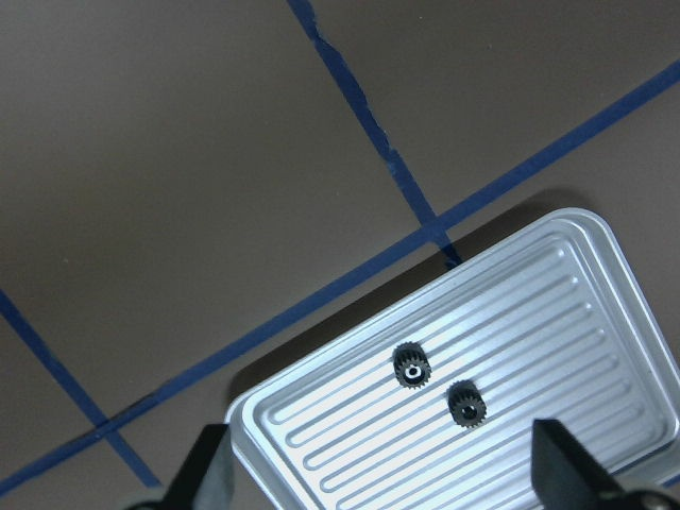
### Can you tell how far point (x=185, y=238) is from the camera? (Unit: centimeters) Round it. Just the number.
29

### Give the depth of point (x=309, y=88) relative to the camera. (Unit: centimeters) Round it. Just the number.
27

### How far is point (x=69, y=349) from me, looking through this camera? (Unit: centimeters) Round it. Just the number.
30

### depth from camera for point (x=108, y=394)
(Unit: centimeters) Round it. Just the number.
31

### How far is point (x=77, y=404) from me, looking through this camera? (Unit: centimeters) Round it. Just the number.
31

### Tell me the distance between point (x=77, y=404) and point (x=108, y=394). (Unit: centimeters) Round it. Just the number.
2

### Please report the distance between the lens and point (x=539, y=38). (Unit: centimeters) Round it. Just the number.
26

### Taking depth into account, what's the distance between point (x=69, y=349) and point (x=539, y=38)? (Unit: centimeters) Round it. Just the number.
33

